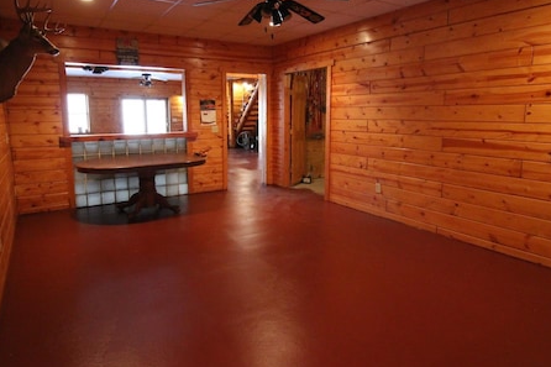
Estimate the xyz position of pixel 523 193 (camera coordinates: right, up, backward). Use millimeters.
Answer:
(2312, -88, -3514)

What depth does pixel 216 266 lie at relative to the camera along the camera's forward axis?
3.35 meters

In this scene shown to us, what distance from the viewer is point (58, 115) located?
500 cm

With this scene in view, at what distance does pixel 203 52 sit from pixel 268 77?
1.33 meters

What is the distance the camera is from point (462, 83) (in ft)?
12.8

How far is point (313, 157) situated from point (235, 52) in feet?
8.76

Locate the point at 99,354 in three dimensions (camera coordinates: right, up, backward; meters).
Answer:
(-1.03, -0.99, -2.16)

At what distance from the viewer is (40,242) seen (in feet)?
12.8

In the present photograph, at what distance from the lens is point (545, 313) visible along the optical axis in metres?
2.65

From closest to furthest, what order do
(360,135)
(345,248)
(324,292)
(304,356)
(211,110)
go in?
(304,356) < (324,292) < (345,248) < (360,135) < (211,110)

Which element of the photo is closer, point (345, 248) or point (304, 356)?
point (304, 356)

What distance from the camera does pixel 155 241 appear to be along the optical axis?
13.1 feet

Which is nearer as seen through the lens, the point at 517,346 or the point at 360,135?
the point at 517,346

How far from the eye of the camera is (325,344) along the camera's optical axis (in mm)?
2271

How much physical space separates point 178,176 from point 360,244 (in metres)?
3.39

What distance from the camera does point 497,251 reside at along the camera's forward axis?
3752mm

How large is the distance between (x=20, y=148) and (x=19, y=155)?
0.28 feet

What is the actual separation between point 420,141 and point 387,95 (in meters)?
0.76

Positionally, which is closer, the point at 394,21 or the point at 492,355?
the point at 492,355

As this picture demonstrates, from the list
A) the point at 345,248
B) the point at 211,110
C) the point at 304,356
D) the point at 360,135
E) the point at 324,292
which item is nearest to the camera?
the point at 304,356

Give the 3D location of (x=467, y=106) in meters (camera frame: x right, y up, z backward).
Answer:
(2.00, 0.80, -3.87)

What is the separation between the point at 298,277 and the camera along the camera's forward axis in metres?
3.16

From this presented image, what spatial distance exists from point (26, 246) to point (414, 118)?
4511 mm
